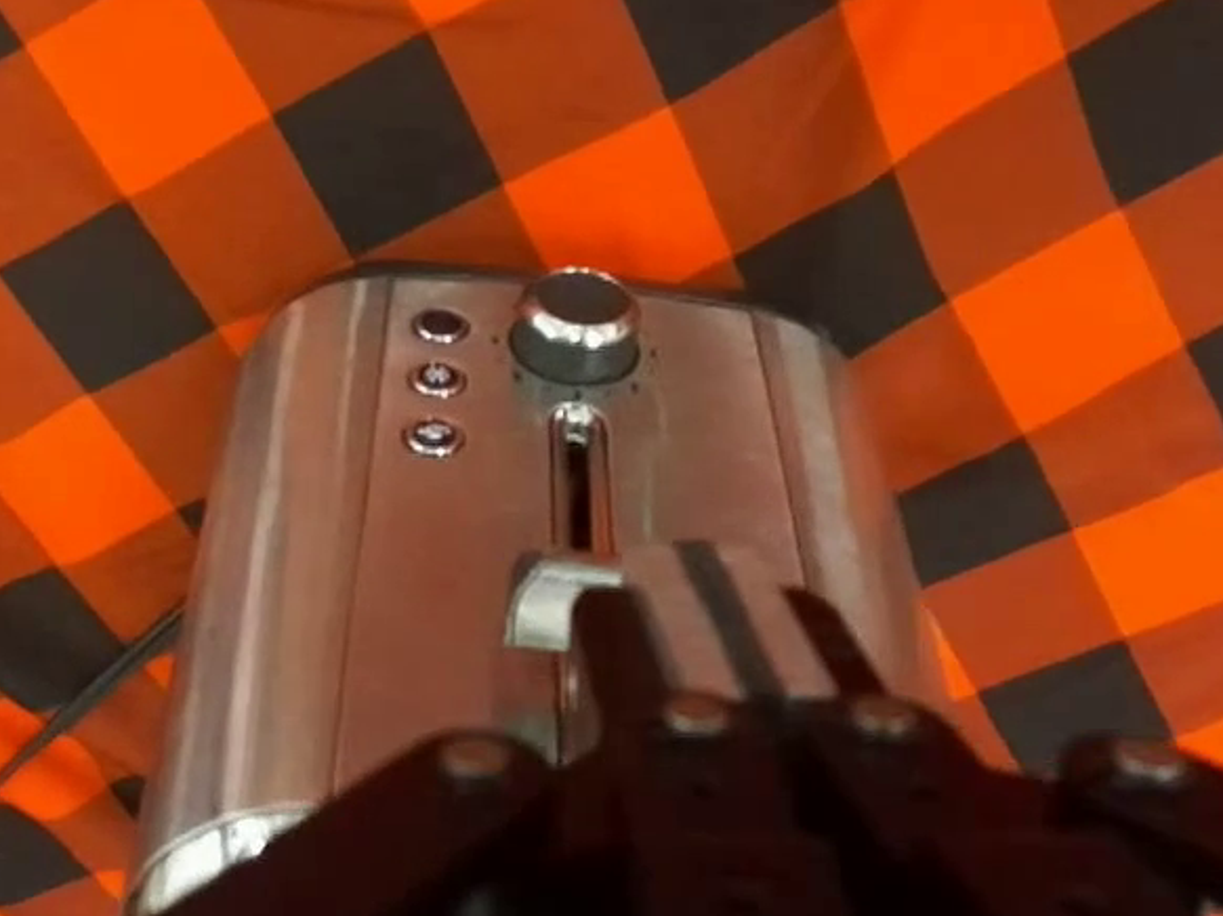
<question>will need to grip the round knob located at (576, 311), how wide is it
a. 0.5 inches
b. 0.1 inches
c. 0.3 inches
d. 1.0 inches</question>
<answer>d</answer>
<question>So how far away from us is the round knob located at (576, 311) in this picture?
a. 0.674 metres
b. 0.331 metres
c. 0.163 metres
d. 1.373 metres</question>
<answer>b</answer>
